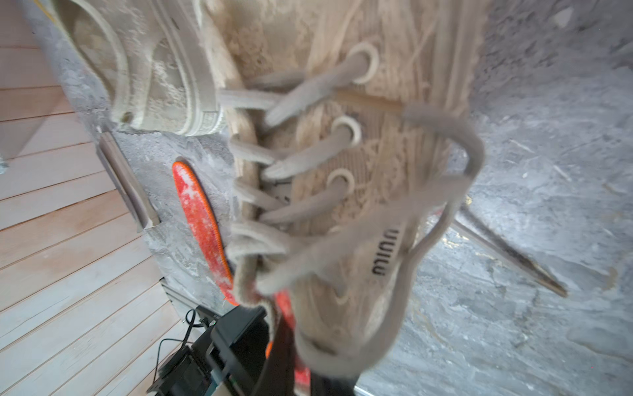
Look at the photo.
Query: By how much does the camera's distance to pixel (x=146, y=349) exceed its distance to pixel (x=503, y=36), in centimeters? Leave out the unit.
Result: 53.3
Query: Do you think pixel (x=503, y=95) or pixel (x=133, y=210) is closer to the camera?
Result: pixel (x=503, y=95)
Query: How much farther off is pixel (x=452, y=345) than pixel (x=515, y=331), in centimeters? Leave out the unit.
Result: 3.2
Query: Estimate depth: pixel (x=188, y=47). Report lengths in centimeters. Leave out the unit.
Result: 16.8
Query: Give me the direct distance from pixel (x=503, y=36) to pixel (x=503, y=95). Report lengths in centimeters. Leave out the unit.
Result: 2.5
